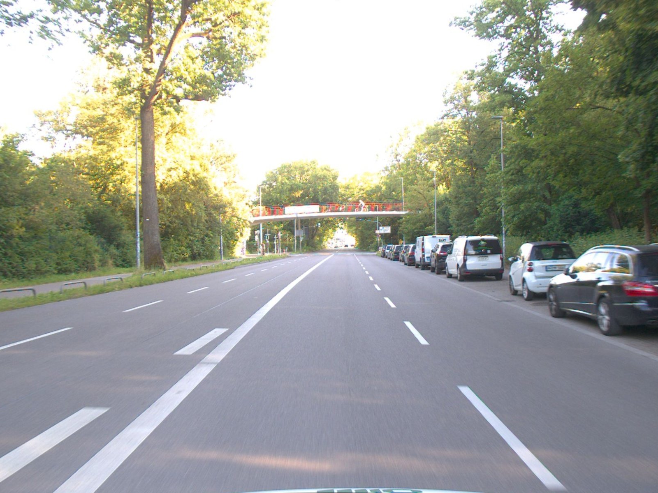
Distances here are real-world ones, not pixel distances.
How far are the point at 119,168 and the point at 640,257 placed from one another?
117ft

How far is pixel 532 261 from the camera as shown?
721 inches

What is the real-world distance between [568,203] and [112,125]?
34916 millimetres

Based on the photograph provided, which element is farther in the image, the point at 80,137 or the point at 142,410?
the point at 80,137

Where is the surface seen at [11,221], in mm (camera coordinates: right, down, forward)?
(-12287, -938, 25831)

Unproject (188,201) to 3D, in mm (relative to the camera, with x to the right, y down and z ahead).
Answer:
(-10192, -3147, 48410)

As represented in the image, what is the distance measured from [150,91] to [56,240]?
327 inches

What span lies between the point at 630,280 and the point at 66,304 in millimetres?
13206

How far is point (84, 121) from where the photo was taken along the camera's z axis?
49033mm

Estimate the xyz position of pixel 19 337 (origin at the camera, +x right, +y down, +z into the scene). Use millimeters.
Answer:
(-5052, 1420, 10904)

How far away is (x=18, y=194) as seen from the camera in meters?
26.2

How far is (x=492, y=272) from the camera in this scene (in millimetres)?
28001

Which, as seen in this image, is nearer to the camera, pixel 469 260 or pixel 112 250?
pixel 469 260

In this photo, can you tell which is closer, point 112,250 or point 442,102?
point 112,250

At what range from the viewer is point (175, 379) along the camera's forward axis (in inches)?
294

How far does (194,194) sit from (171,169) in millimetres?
5085

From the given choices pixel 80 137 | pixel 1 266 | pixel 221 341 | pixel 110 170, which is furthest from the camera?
pixel 80 137

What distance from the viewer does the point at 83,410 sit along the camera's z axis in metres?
5.97

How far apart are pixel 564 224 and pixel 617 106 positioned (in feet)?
42.1

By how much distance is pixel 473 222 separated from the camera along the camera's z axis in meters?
48.7

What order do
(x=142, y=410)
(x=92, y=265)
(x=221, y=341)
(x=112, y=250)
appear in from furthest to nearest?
(x=112, y=250) > (x=92, y=265) > (x=221, y=341) > (x=142, y=410)

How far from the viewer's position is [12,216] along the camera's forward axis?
26.2 meters

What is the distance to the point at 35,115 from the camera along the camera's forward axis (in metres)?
46.8
